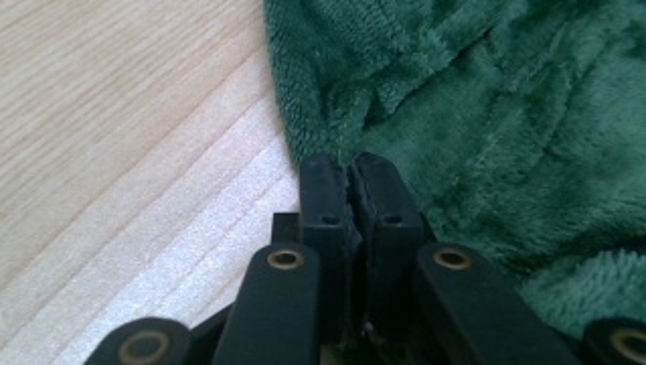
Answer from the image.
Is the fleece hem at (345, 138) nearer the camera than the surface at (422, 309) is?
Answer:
No.
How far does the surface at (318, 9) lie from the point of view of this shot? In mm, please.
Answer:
Estimated at 101 mm.
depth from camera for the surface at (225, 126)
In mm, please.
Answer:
Roughly 117 mm from the viewpoint.
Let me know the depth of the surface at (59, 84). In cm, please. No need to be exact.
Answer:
11 cm or so.
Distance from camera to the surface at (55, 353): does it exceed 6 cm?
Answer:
Yes.
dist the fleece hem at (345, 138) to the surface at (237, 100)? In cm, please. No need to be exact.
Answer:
approx 4 cm
